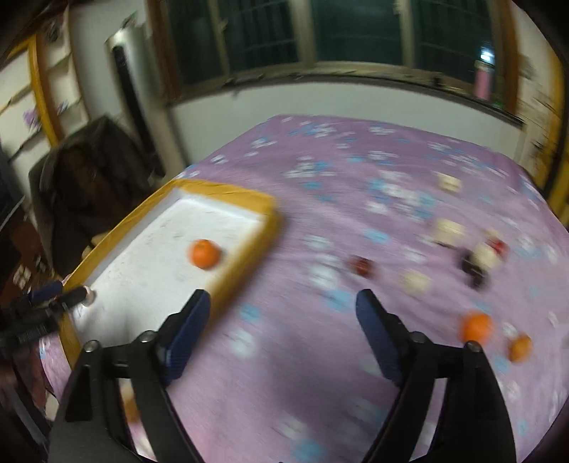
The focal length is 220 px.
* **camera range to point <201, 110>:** 1455 mm.
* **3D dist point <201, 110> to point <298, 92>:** 831 mm.
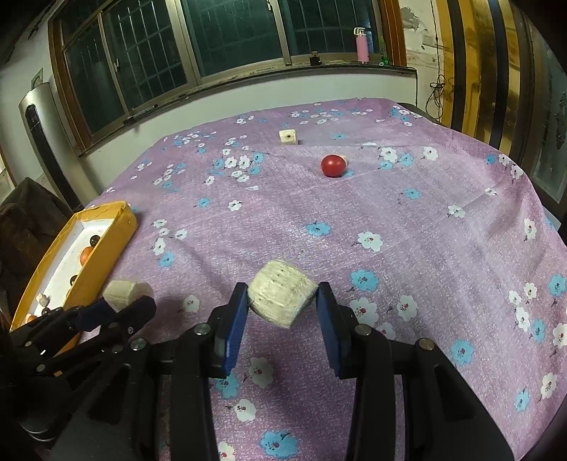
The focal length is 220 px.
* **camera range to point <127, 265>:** 218 mm.
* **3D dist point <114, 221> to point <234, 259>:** 182 mm.
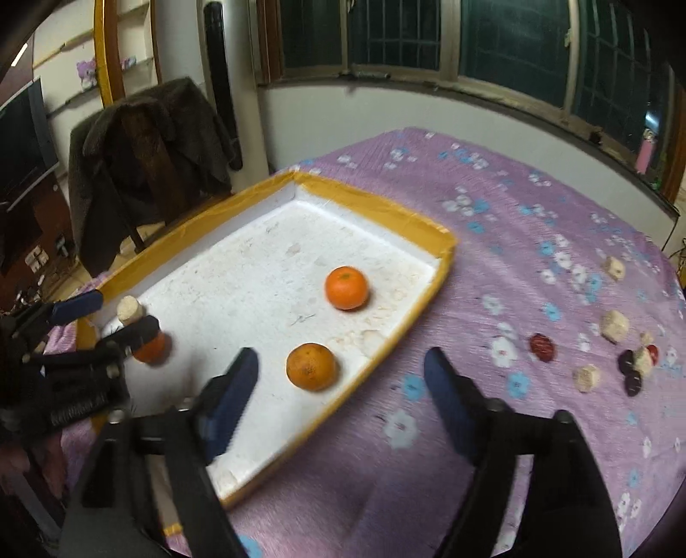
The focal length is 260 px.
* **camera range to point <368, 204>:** 259 mm.
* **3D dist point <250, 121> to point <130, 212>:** 1171 mm.
